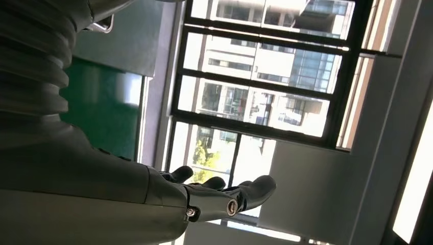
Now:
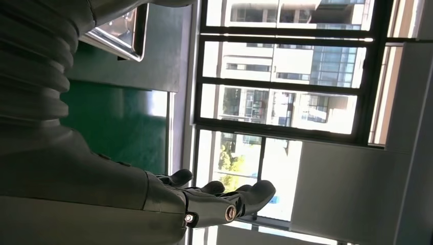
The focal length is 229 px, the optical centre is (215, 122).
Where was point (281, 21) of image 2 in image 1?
[265, 21]
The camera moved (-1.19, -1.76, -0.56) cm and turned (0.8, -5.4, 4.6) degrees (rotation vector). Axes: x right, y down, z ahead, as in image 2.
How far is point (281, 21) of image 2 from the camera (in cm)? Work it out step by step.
Same point in image 1: (265, 21)
Lens distortion: small
Without the rotation = (265, 21) rotated by (-0.8, 5.4, -4.6) degrees = (279, 18)
Disparity in y = 18 − 21 = -3 px, too small to triangulate
Depth ≈ 193.1 cm
